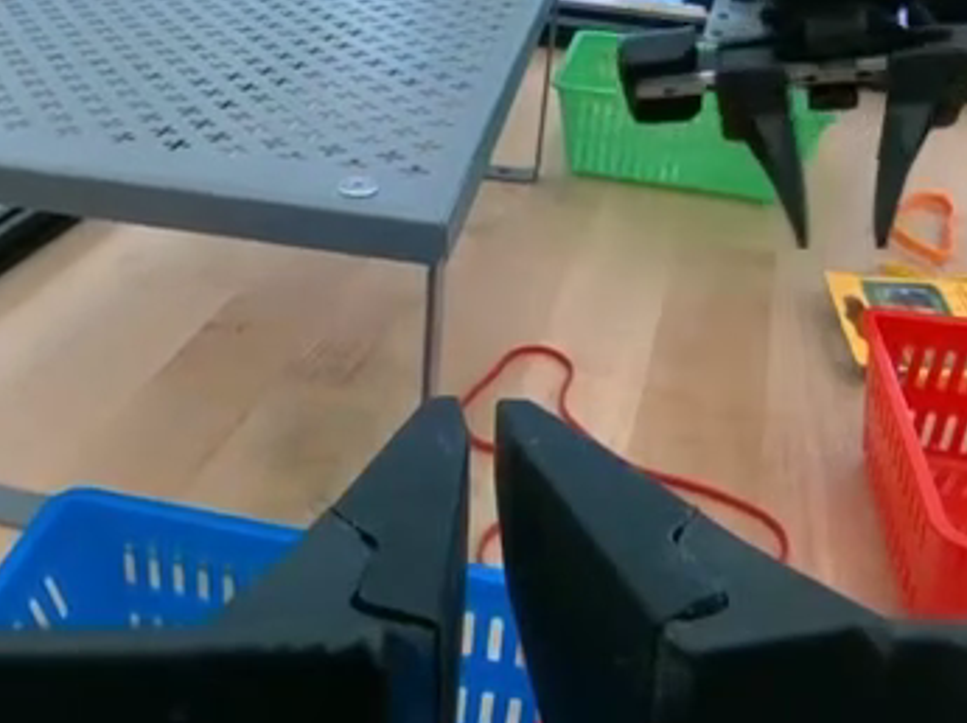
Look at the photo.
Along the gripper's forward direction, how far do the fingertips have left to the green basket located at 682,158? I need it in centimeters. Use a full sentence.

The forward offset of the green basket located at 682,158 from the gripper's fingertips along the approach axis is 40.7 centimeters.

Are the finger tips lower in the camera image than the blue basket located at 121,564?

No.

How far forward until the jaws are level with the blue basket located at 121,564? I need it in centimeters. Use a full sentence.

Projected onto the approach axis, the distance from the fingertips to the blue basket located at 121,564 comes to 9.9 centimeters.

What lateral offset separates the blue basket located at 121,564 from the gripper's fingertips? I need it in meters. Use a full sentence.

Lining my fingers up with the blue basket located at 121,564 takes a sideways move of 0.083 meters left.

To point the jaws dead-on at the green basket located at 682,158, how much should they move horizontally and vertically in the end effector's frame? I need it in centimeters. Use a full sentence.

The in-plane displacement from the gripper axis to the green basket located at 682,158 amounts to 14.7 centimeters right and 6.0 centimeters down.

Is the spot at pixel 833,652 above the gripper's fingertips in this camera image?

No.

